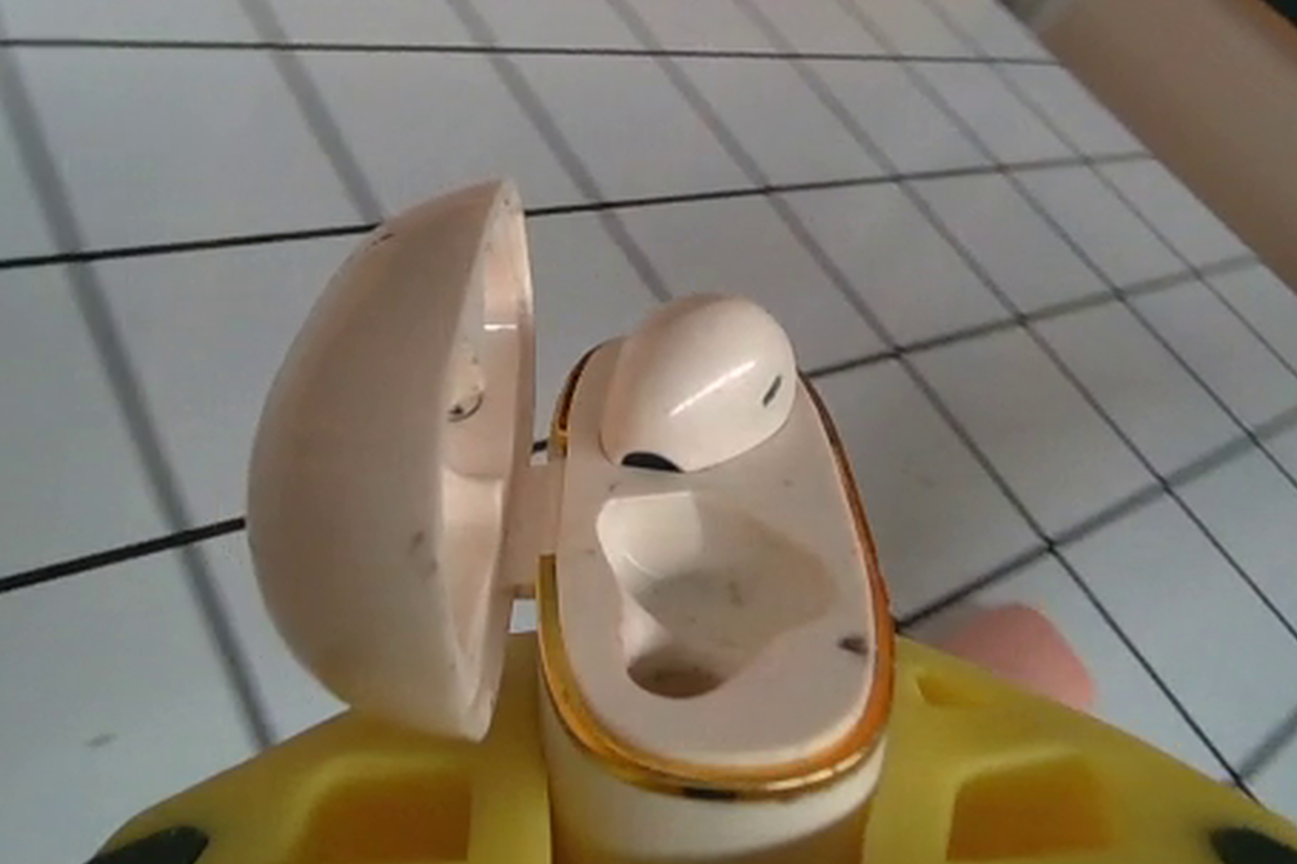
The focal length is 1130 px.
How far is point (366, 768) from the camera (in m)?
0.07
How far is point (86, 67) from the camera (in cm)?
38.8
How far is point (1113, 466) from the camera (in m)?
0.50
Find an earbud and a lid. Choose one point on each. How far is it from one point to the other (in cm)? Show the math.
Earbud: pixel (708, 374), depth ≈ 8.6 cm
Lid: pixel (397, 420), depth ≈ 6.2 cm
Difference in the image plane ≈ 1.8 cm
Depth difference = 8.6 − 6.2 = 2.4 cm
Distance = √(difference in the image plane² + depth difference²) = √(1.8² + 2.4²) = 3.0 cm
